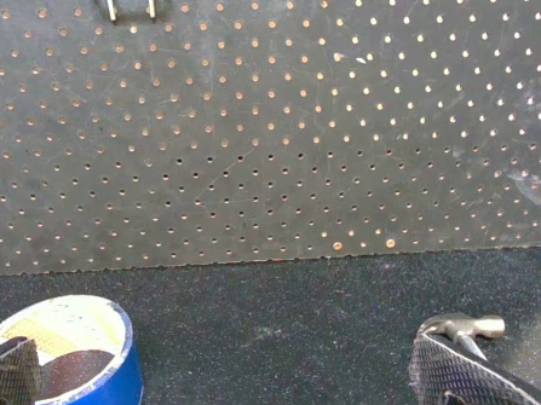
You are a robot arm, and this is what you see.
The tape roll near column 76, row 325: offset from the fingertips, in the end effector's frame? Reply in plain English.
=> You'd move 11.1cm left, 12.7cm down and 13.9cm forward.
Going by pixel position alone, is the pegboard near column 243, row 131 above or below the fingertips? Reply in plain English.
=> The pegboard near column 243, row 131 appears above the fingertips in the image.
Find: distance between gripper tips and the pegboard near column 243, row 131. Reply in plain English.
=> 24.2cm, roughly.
